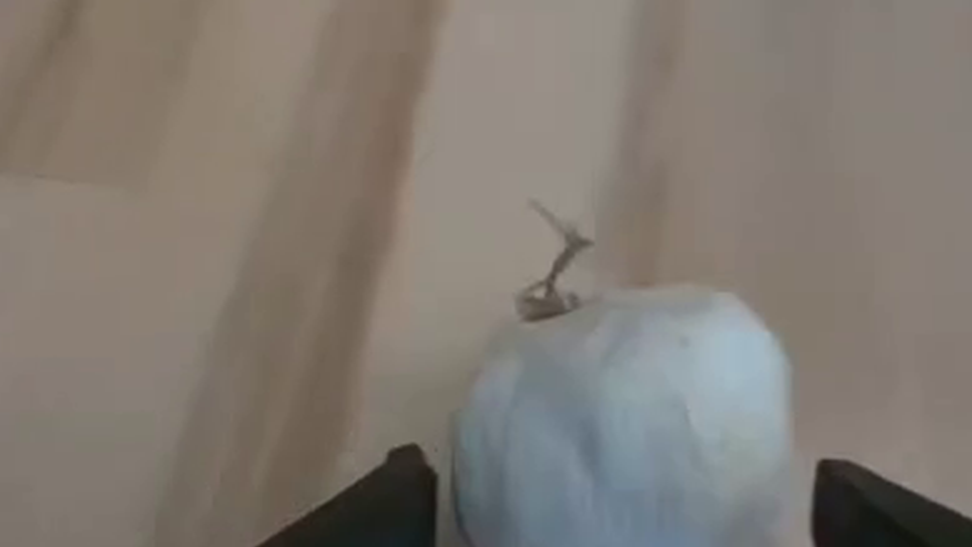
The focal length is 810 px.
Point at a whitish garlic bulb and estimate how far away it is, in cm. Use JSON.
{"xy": [623, 438], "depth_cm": 9.3}
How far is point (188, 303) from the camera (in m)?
0.136
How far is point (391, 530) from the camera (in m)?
0.082
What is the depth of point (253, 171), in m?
0.148
